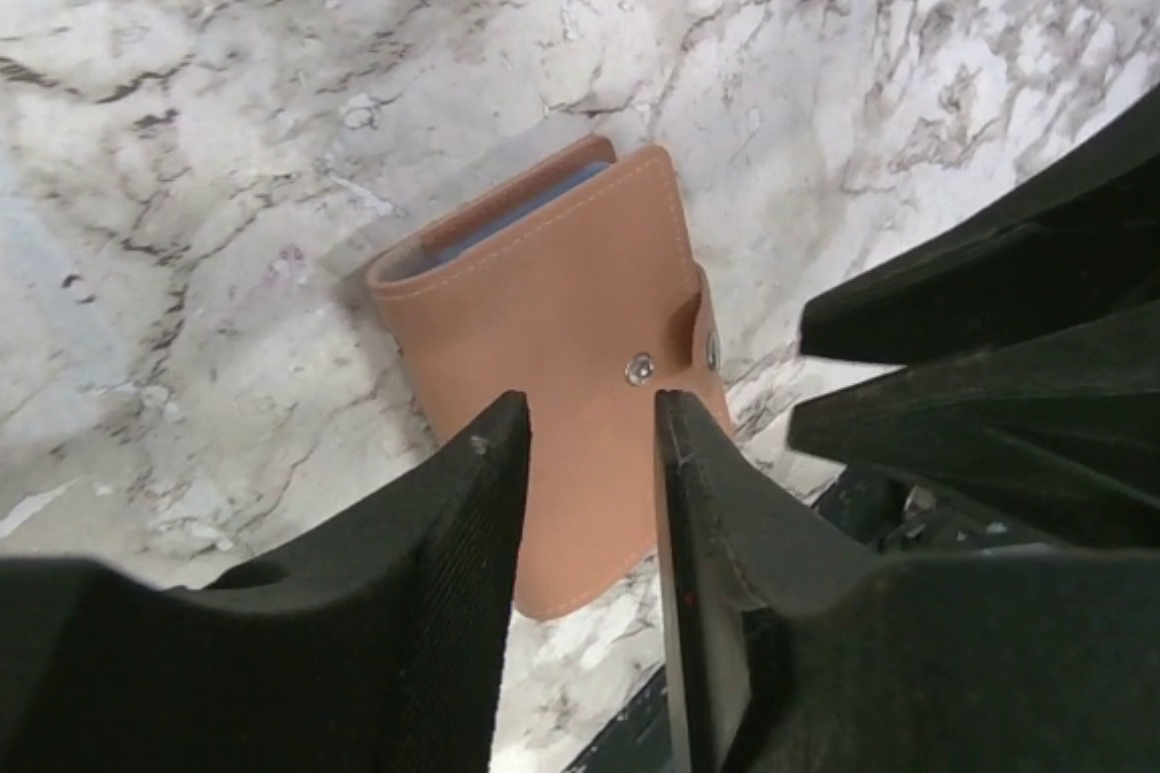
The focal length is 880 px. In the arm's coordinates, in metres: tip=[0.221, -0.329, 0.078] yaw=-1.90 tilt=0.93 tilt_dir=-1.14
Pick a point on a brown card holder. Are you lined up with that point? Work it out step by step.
Brown card holder: at (563, 313)
Spot straight below the gripper: (427, 339)
Gap right in the picture ≈ 0.033 m
Gap up in the picture ≈ -0.001 m
Picture right, in the arm's axes = (cos(yaw), sin(yaw)) = (cos(-1.90), sin(-1.90)) = (-0.323, -0.946)
Picture up, in the arm's axes = (-sin(yaw), cos(yaw)) = (0.946, -0.323)
Move = gap right × picture right + gap up × picture up = 0.033 × (-0.323, -0.946) + (-0.001) × (0.946, -0.323) = (-0.012, -0.031) m
Goal = tip + move = (0.221, -0.329) + (-0.012, -0.031) = (0.209, -0.360) m
Length of the move = √((-0.012)² + (-0.031)²) = 0.033 m
Lined up (within 0.02 m)? 0.033 ≥ 0.02, so no
